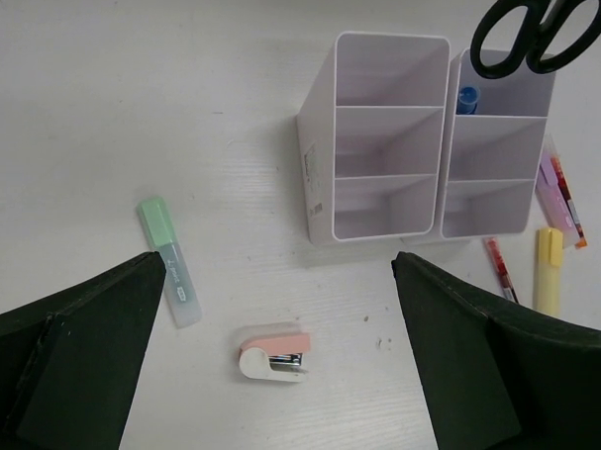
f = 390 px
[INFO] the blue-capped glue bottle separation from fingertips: 9.6 inches
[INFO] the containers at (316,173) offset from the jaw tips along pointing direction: 6.5 inches
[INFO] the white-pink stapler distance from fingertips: 8.5 inches
